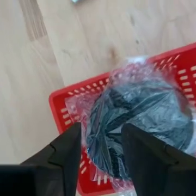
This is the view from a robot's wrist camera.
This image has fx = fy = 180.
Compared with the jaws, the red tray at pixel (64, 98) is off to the left.
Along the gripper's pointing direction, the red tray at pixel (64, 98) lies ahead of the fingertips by 3.0 inches.
